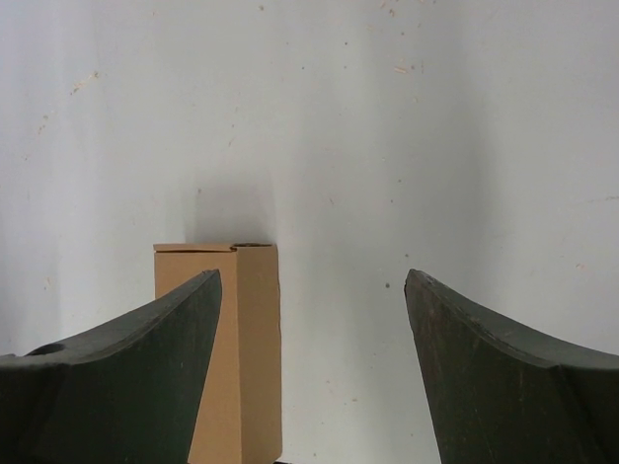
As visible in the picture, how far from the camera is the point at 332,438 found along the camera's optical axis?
30.8 cm

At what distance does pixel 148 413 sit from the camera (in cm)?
8.7

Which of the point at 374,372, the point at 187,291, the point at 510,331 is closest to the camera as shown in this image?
the point at 510,331

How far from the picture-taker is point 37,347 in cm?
53.4

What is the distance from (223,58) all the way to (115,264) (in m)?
0.264

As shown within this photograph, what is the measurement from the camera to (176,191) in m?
0.408

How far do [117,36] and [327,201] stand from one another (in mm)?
350

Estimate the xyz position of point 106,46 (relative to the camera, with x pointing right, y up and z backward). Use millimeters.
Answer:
(-247, 225, -470)

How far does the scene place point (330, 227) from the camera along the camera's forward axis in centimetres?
31.1

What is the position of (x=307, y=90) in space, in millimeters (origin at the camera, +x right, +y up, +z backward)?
(-2, 119, -326)

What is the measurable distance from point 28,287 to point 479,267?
1.946 ft

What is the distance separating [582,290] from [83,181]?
530 millimetres

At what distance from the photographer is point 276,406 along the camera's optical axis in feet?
1.070

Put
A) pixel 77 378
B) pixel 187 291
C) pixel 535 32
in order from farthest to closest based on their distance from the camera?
pixel 535 32
pixel 187 291
pixel 77 378

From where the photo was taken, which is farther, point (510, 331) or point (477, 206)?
point (477, 206)

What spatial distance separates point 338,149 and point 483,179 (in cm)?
11.2

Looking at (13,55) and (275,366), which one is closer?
(275,366)

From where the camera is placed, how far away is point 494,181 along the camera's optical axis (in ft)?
0.826

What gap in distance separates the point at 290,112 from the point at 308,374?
22.2cm

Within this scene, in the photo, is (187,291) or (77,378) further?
(187,291)

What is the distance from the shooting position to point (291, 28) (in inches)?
13.19

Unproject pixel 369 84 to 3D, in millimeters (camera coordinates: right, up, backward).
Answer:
(46, 114, -297)

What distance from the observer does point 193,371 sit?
0.116 metres
